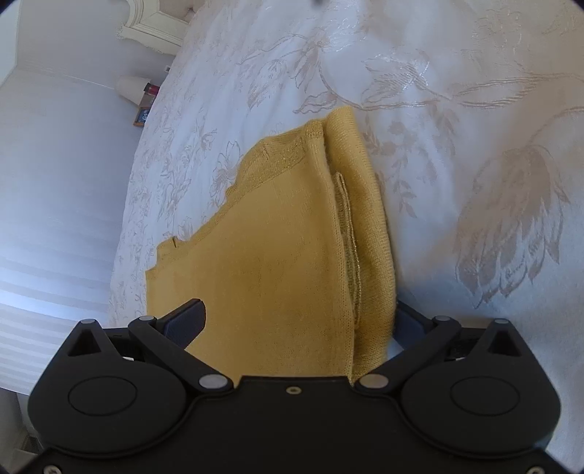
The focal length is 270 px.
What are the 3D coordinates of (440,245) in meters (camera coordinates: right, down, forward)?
(0.059, 0.002, 0.100)

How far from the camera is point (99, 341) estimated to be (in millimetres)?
63

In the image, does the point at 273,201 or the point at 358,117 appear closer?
the point at 358,117

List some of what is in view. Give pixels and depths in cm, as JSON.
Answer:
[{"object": "folded layers", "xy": [361, 237], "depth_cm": 12.8}]

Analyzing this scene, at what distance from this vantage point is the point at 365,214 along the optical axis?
0.128m

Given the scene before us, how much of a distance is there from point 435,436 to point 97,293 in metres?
1.682

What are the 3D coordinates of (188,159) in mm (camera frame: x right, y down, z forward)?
(-172, -127, 398)

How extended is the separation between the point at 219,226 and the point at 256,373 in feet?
0.439

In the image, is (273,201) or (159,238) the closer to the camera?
(273,201)

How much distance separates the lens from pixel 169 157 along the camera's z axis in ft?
1.703

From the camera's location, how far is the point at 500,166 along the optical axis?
0.079m

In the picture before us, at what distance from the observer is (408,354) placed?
66 mm

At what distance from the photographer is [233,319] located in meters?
0.198

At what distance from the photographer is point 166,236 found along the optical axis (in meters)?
0.409

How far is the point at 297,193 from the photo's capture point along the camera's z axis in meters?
0.167

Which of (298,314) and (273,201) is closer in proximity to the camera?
(298,314)

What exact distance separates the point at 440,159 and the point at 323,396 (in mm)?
103
